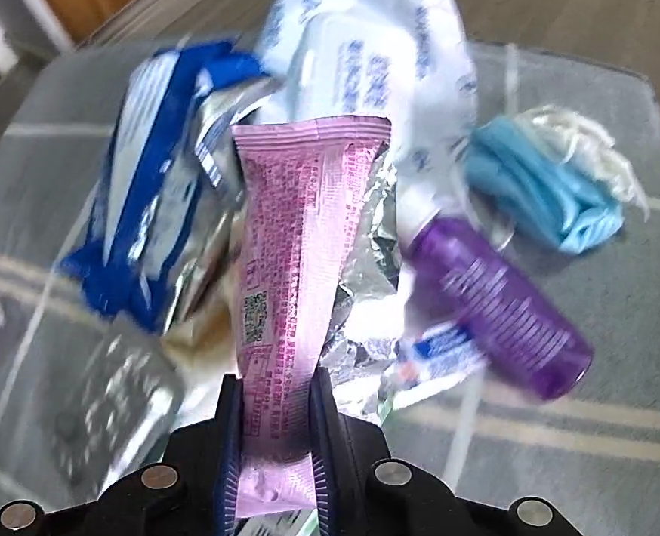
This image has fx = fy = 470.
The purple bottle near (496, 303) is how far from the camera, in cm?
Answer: 17.4 centimeters
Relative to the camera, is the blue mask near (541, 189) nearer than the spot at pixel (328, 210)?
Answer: No
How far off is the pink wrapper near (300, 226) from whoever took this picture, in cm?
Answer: 11.6 centimeters
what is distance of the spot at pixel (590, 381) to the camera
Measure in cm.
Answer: 18.7 centimeters
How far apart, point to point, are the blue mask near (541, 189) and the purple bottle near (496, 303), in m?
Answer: 0.063 meters
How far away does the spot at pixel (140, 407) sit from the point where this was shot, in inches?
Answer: 7.2 inches
